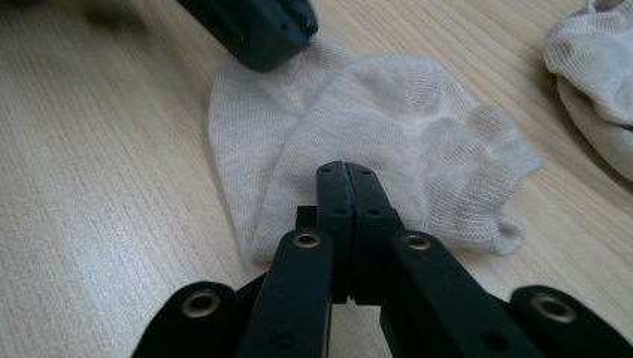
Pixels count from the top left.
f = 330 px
In the comparison between the spot at pixel (536, 339) and the bunched sock located at (593, 82), the closer to the camera is the spot at pixel (536, 339).
In the comparison between the spot at pixel (38, 102) and the spot at pixel (108, 299), the closer to the camera is the spot at pixel (108, 299).
In the comparison between the spot at pixel (376, 221) and the spot at pixel (344, 142), the closer to the camera is the spot at pixel (376, 221).
The camera is separated from the spot at pixel (97, 225) by 10.6 centimetres.
The estimated depth of the spot at pixel (55, 239) from the camera is 10.3 centimetres.
The distance separating the spot at pixel (108, 299) and the bunched sock located at (593, 82) is roughly 18.6 centimetres.
The segment joining the spot at pixel (38, 102) and the spot at pixel (376, 221) has a length of 13.7 centimetres.
